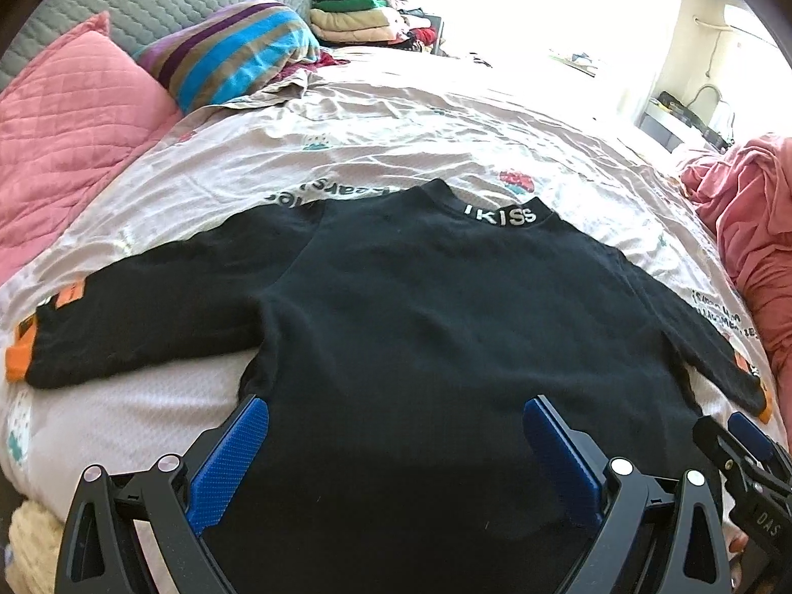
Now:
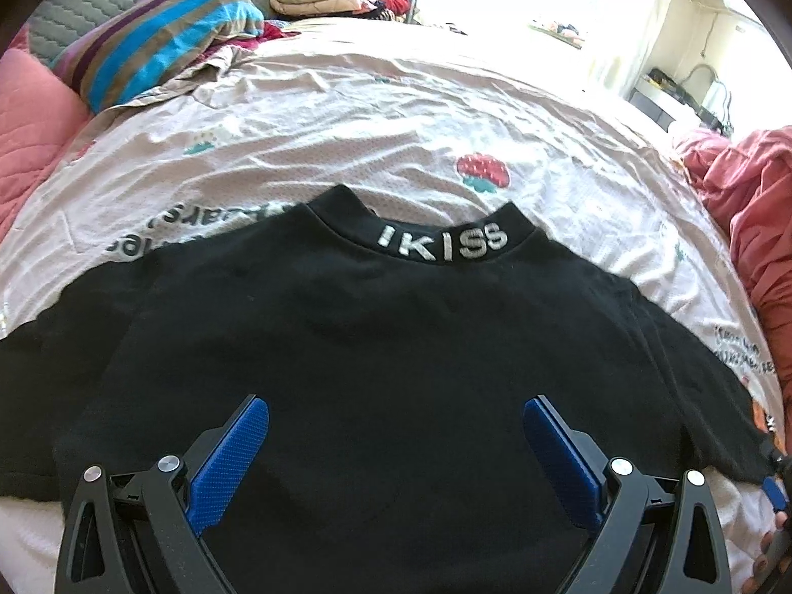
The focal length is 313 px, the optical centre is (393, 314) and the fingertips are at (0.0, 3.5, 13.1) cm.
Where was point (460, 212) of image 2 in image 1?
[506, 203]
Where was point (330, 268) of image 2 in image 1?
[440, 220]
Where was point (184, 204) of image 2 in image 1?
[328, 178]
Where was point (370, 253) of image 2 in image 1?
[460, 216]
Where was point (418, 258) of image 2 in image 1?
[487, 222]
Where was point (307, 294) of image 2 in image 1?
[431, 231]
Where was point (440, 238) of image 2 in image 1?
[498, 213]
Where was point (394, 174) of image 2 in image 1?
[462, 179]
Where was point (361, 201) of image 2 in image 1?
[451, 189]
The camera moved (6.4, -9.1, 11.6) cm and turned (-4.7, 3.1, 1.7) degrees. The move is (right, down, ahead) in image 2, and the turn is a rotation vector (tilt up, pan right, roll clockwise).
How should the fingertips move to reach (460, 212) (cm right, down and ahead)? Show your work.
Match in image 1: (506, 203)
Lens distortion: too large to triangulate
Depth: about 23.6 cm
Right of the camera: about 5.4 cm
Down from the camera: about -8.1 cm
From the fingertips = (right, down, depth) - fingertips = (5.4, -8.1, 23.6) - (0.0, 3.5, 13.1) = (5.4, -11.6, 10.5) cm
Between the fingers? no
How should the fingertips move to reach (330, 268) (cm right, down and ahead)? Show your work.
Match in image 1: (440, 220)
Lens distortion: small
Corrected for the turn = (440, 220) rotated by (4.7, -3.1, -1.7) degrees = (421, 191)
Shift in x = 421 - 330 = 91 px
Pixels from centre = 421 - 393 = 28 px
Depth = (focal length * move right - pixels from centre * move ahead) / shift = (313 * 6.4 - 28 * 11.6) / 91 = (2003.2 - 324.8) / 91 = 1678.4 / 91 = 18.4 cm
Right of the camera = (x - centre x) * depth / focal length = (330 - 393) * 18.4 / 313 = -3.7 cm
Down from the camera = (y - centre y) * depth / focal length = (268 - 314) * 18.4 / 313 = -2.7 cm
From the fingertips = (right, down, depth) - fingertips = (-3.7, -2.7, 18.4) - (0.0, 3.5, 13.1) = (-3.7, -6.2, 5.3) cm
Between the fingers? no
